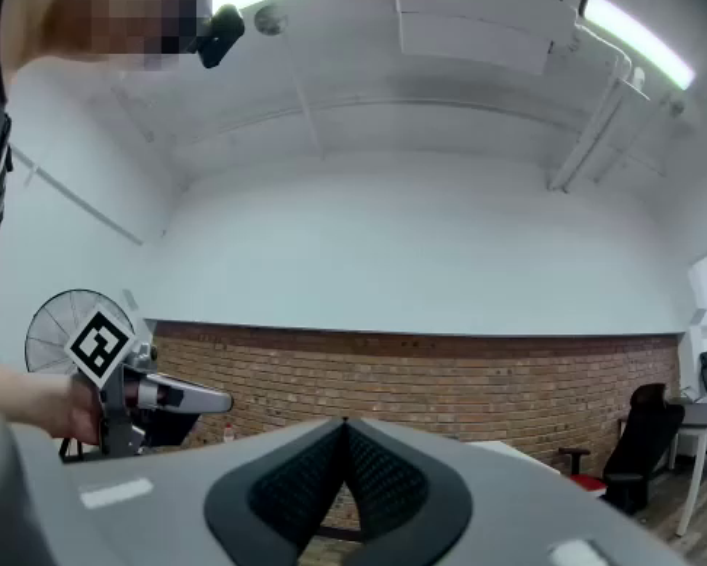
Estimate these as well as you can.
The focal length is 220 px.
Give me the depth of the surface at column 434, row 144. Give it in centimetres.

186.2

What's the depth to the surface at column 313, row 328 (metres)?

1.358

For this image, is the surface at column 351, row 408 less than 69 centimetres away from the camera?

No

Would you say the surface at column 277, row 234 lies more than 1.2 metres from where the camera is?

Yes

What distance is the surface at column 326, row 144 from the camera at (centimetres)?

197.8

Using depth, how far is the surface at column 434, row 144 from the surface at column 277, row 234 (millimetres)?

1634

